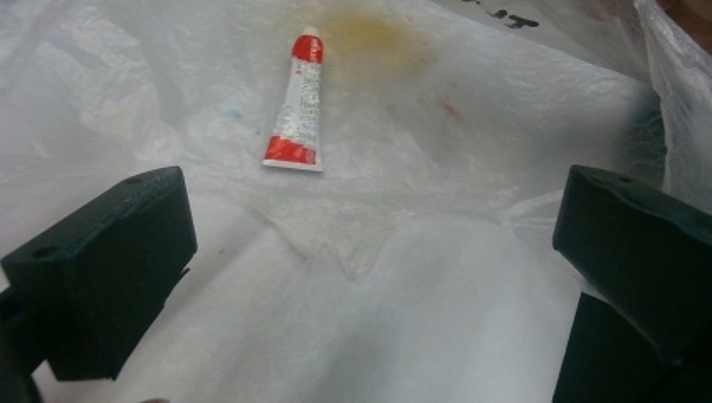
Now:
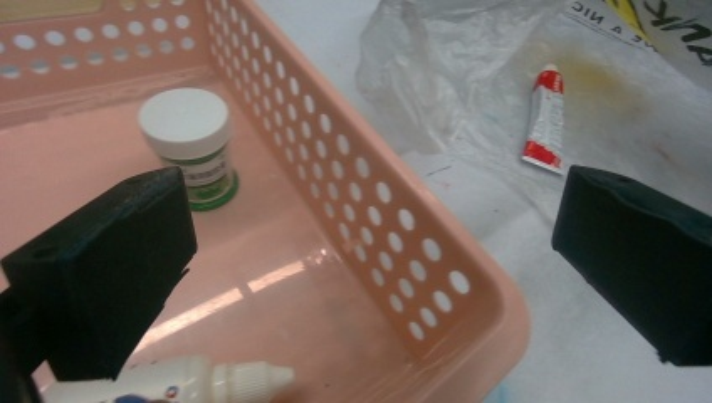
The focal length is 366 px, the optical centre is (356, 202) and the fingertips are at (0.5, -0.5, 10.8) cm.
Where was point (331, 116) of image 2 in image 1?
out of view
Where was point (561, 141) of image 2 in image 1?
[316, 126]
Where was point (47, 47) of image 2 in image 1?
out of view
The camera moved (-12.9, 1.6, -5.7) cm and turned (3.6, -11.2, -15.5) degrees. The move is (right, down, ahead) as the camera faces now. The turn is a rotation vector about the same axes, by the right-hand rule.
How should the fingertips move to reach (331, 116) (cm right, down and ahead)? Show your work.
In image 1: out of view, so can't triangulate
Depth ≈ 16.0 cm
Right of the camera = (x - centre x) × depth / focal length = (331 - 356) × 16.0 / 366 = -1.1 cm
Down from the camera = (y - centre y) × depth / focal length = (116 - 202) × 16.0 / 366 = -3.8 cm
Offset = (right, down, depth) - fingertips = (-1.1, -3.8, 16.0) - (0.5, -0.5, 10.8) = (-1.6, -3.3, 5.2) cm
Between the fingers? no
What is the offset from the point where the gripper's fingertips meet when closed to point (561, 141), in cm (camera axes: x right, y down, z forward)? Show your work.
In image 1: (316, 126)
Lens distortion: small
Without the rotation = (316, 126) rotated by (-3.6, 11.2, 15.5) degrees = (406, 151)
Disparity in x = 406 - 561 = -155 px
Pixels from centre = 406 - 356 = 50 px
Depth = (focal length × move right - pixels from centre × move ahead) / disparity = (366 × (-12.9) - 50 × (-5.7)) / (-155) = (-4721.4 - (-285)) / (-155) = -4436.4 / (-155) = 28.6 cm
Right of the camera ≈ 16.2 cm
Down from the camera ≈ -4.7 cm
Offset = (right, down, depth) - fingertips = (16.2, -4.7, 28.6) - (0.5, -0.5, 10.8) = (15.7, -4.2, 17.8) cm
Between the fingers? no
